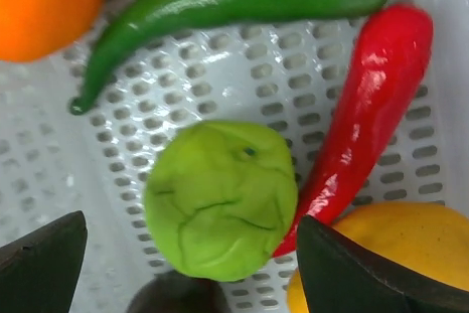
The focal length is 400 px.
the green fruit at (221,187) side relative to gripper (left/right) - right
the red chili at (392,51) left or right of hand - right
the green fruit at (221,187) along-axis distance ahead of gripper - 1.2 centimetres
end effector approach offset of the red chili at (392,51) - 4.7 centimetres
